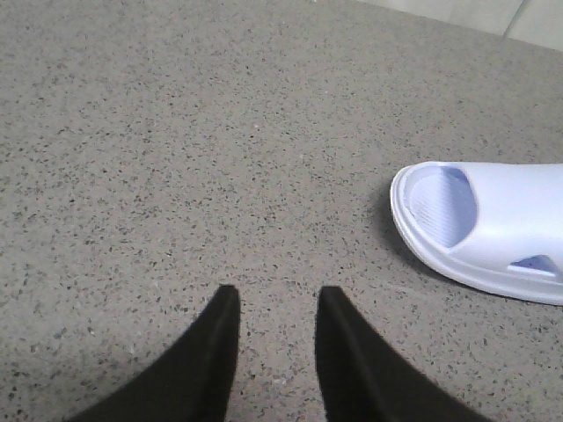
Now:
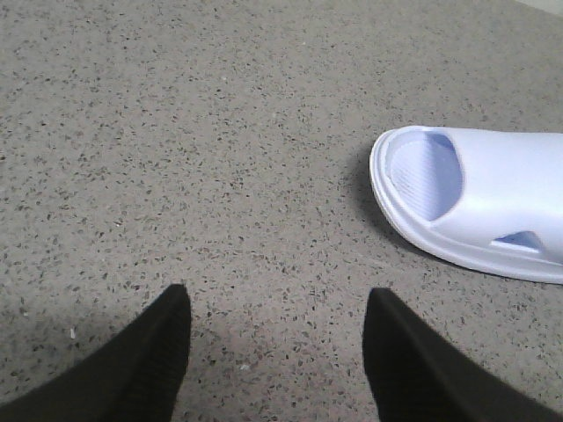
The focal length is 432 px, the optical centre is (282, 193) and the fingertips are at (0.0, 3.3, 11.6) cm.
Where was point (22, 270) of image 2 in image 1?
[89, 295]
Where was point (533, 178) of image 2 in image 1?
[544, 205]
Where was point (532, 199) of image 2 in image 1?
[544, 225]
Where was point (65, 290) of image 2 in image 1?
[125, 312]
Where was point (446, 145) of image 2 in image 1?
[461, 178]
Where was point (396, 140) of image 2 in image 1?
[414, 175]
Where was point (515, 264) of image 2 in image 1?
[533, 287]
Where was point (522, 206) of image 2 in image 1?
[535, 232]
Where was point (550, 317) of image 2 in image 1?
out of view
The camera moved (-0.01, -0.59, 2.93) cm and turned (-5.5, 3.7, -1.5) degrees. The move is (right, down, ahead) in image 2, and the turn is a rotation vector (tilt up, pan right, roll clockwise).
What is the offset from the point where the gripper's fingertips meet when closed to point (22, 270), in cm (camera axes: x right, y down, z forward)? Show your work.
Same point in image 1: (89, 295)
Lens distortion: small
With the camera's turn undone = (89, 295) rotated by (5.5, -3.7, 1.5) degrees = (56, 249)
Shift in x = 56 − 22 = 34 px
Pixels from centre = 56 − 282 = -226 px
Depth = (focal length × move right − pixels from centre × move ahead) ÷ shift = (432 × (-0.01) − (-226) × 2.93) ÷ 34 = (-4.32 − (-662.18)) ÷ 34 = 657.86 ÷ 34 = 19.3 cm
Right of the camera ≈ -11.4 cm
Down from the camera ≈ 3.4 cm
Offset = (right, down, depth) − fingertips = (-11.4, 3.4, 19.3) − (0.0, 3.3, 11.6) = (-11.4, 0.1, 7.7) cm
Between the fingers? no
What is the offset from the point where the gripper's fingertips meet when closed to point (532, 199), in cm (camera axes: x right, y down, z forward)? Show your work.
Same point in image 1: (544, 225)
Lens distortion: small
With the camera's turn undone = (544, 225) rotated by (5.5, -3.7, 1.5) degrees = (506, 189)
Shift in x = 506 − 532 = -26 px
Pixels from centre = 506 − 282 = 224 px
Depth = (focal length × move right − pixels from centre × move ahead) ÷ shift = (432 × (-0.01) − 224 × 2.93) ÷ (-26) = (-4.32 − 656.32) ÷ (-26) = -660.64 ÷ (-26) = 25.4 cm
Right of the camera ≈ 14.5 cm
Down from the camera ≈ 0.3 cm
Offset = (right, down, depth) − fingertips = (14.5, 0.3, 25.4) − (0.0, 3.3, 11.6) = (14.5, -3.0, 13.8) cm
Between the fingers? no
